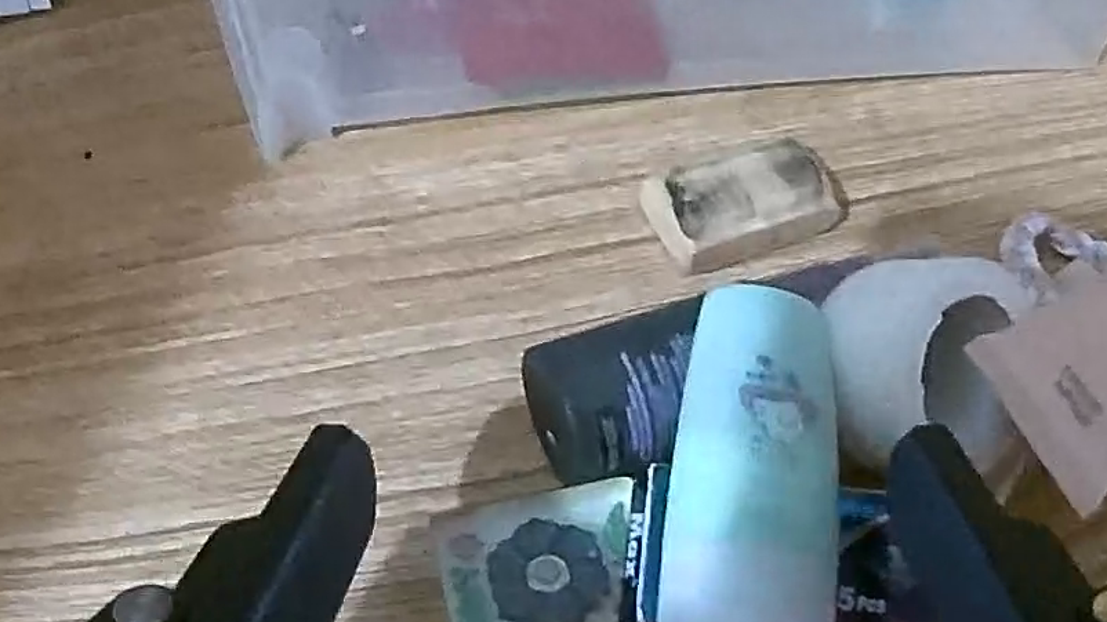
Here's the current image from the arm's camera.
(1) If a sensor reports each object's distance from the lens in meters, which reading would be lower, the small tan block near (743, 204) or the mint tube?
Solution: The mint tube.
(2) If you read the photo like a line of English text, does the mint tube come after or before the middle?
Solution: After.
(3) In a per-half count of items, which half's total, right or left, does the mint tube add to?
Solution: Right.
